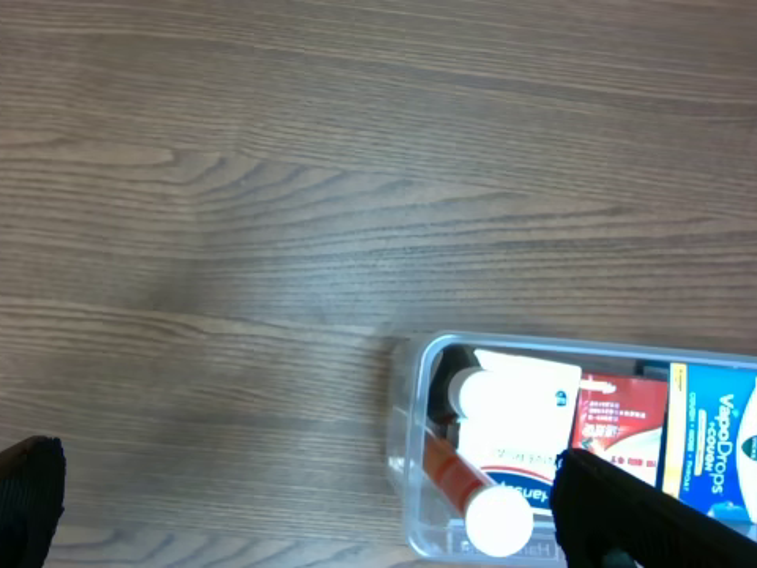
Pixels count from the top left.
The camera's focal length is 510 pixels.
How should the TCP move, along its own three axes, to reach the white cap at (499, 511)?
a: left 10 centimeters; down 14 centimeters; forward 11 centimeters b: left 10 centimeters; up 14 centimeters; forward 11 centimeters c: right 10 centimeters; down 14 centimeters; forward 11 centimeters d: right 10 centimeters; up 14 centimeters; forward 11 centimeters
c
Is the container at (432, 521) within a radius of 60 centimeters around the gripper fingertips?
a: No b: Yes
b
